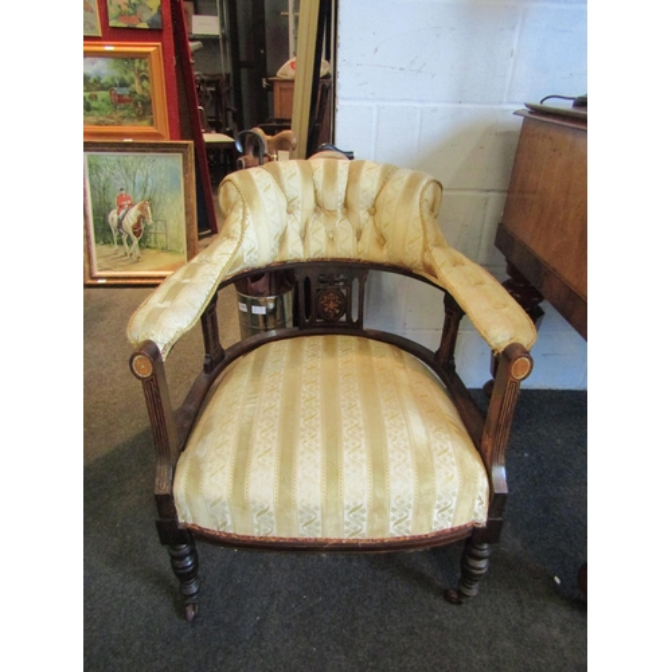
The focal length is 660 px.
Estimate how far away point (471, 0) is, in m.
1.361
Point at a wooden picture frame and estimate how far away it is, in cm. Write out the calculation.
Position in the image: (147, 213)
Endpoints: (128, 285), (147, 143)
Span in pixels = √((147 - 128)² + (285 - 143)²) = 143 px
Actual span ≈ 53.6 cm
Depth = focal length · actual span / span in pixels = 660 · 53.6 / 143 = 247.4 cm
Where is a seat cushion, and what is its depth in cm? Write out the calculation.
Position in the image: (329, 448)
Endpoints: (187, 445), (477, 453)
Span in pixels = √((477 - 187)² + (453 - 445)²) = 290 px
Actual span ≈ 46.1 cm
Depth = focal length · actual span / span in pixels = 660 · 46.1 / 290 = 104.9 cm
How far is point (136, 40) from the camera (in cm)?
231.4
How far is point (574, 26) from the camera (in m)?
1.395
